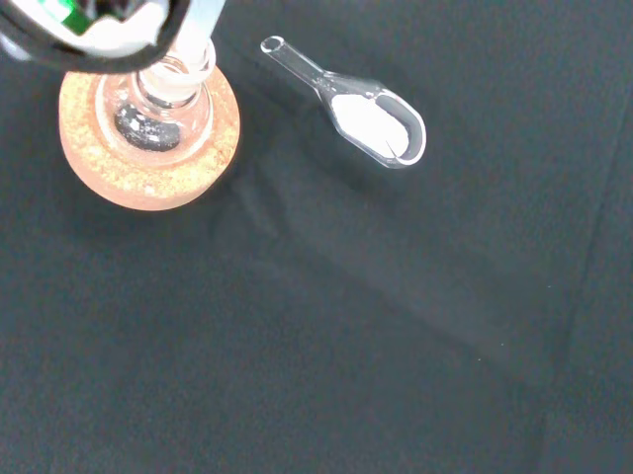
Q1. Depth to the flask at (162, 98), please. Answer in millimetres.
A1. 238 millimetres from the camera.

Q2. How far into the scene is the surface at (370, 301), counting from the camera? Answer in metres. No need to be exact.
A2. Its depth is about 0.33 metres.

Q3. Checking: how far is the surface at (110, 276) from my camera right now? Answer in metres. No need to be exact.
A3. 0.28 metres or so.

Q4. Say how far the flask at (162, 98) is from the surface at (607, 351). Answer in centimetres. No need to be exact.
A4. Estimated: 32 centimetres.

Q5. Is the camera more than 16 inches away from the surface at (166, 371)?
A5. No

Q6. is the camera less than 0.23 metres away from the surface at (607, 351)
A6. No

